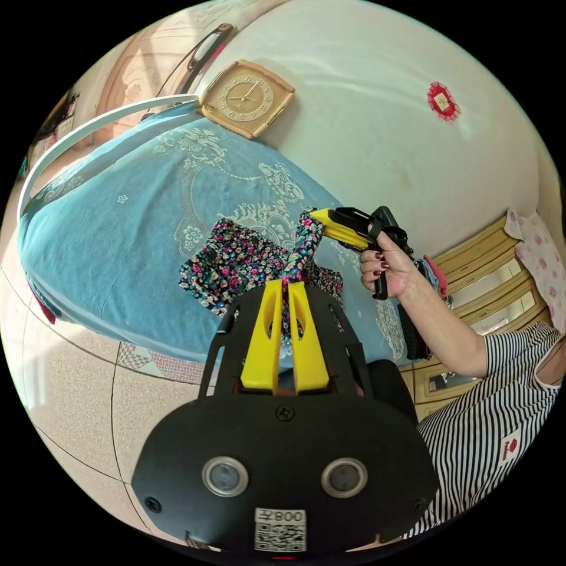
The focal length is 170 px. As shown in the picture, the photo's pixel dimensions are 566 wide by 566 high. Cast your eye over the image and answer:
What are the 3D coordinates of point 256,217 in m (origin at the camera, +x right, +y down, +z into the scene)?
(-0.095, -0.235, 0.518)

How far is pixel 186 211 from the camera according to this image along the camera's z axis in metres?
0.358

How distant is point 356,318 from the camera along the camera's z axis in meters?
0.679

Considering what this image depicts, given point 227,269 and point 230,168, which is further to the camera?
point 230,168

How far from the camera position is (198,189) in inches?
16.05

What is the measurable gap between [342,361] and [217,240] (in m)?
0.350

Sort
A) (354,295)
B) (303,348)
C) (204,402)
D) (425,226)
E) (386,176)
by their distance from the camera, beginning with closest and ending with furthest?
(204,402), (303,348), (354,295), (386,176), (425,226)

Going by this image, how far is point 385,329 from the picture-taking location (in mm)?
864

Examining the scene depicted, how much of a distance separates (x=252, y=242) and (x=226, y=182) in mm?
296

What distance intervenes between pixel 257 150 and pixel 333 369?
41.97 inches

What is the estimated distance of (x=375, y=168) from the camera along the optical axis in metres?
0.942

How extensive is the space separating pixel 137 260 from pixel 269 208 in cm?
48.4

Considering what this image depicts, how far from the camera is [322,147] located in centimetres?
88.1

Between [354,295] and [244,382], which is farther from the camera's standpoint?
[354,295]

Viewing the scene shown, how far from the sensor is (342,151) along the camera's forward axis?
0.881 m

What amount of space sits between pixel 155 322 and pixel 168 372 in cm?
69.7

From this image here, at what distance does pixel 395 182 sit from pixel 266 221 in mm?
1223

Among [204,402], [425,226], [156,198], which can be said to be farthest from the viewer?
[425,226]

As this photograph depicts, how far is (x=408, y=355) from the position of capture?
1013 mm

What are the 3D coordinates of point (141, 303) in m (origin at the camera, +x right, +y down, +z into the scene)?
(-0.259, 0.027, 0.233)

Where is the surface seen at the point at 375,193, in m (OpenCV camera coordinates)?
(0.747, -0.785, 1.122)

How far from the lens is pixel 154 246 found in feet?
0.912

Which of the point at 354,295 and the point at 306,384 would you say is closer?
the point at 306,384
